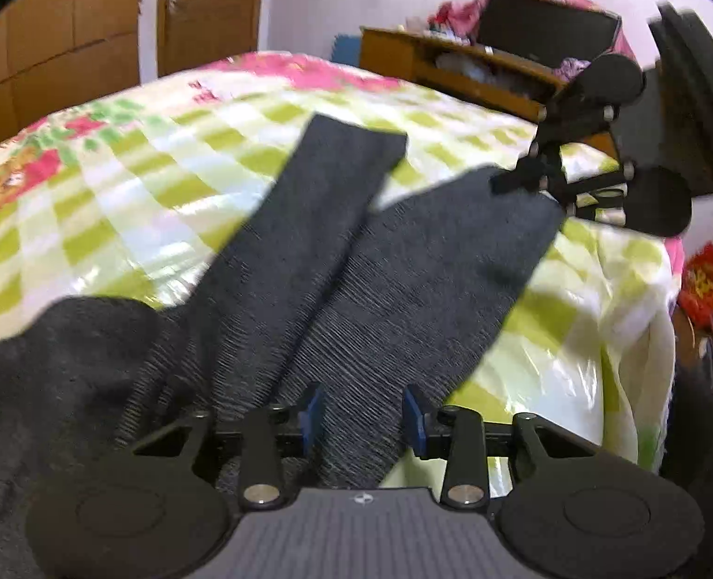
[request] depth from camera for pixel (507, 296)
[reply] The photo places pixel (507, 296) at a depth of 0.255 metres.
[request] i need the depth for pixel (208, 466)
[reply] Along the camera's viewing axis, pixel (208, 466) is 0.074 metres out.
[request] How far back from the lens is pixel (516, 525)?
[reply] The camera depth at pixel (516, 525) is 0.046 metres.
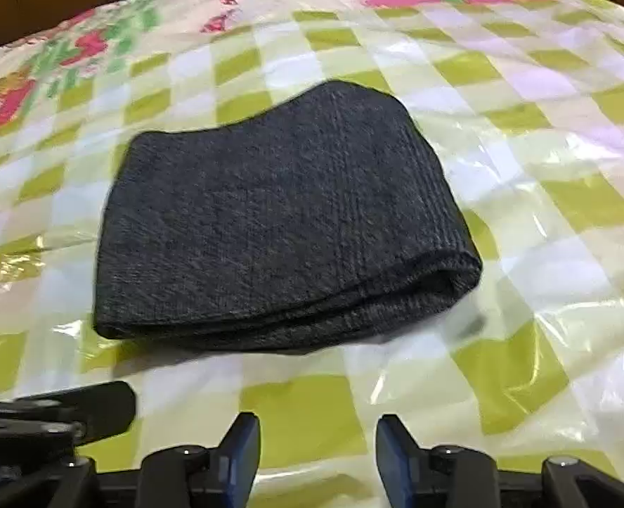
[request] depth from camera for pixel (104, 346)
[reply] The photo places pixel (104, 346) at a depth of 0.310 metres.
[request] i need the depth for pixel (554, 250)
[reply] Along the camera's viewing axis, pixel (554, 250) is 0.293 metres out.
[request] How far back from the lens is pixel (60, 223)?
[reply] The camera depth at pixel (60, 223) is 0.422 metres.
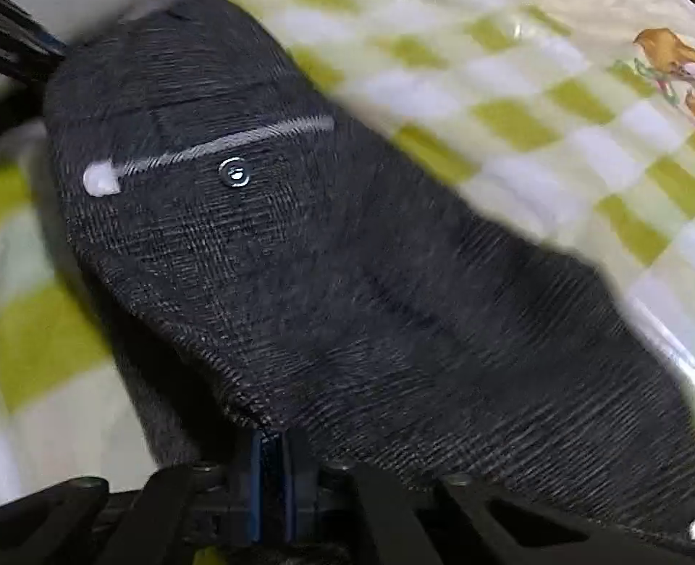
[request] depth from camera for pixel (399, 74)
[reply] The photo places pixel (399, 74) at a depth of 0.381 metres.
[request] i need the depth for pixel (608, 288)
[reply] Along the camera's viewing axis, pixel (608, 288) is 0.241 metres out.
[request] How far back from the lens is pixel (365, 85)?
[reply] The camera depth at pixel (365, 85) is 0.360 metres.
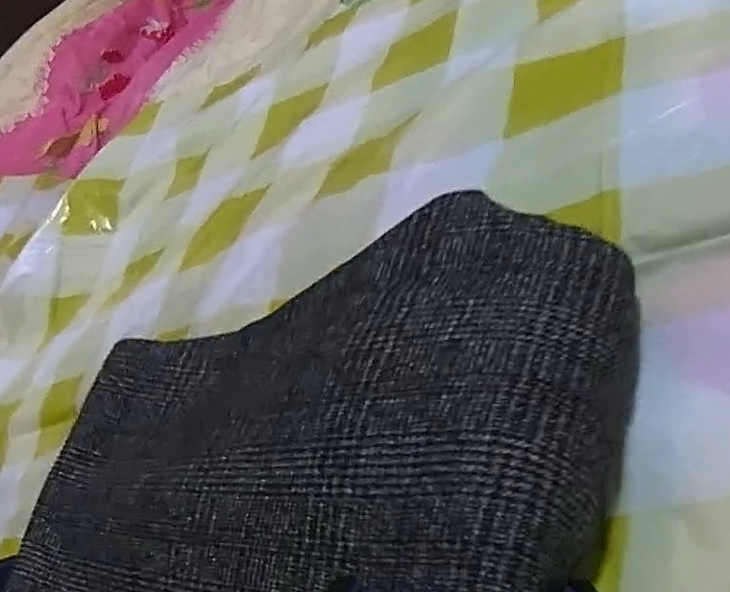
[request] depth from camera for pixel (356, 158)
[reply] The photo places pixel (356, 158) at a depth of 0.367 metres.
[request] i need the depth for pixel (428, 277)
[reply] Along the camera's viewing axis, pixel (428, 277) is 0.212 metres out.
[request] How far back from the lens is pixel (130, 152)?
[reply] The camera depth at pixel (130, 152) is 0.630 metres.
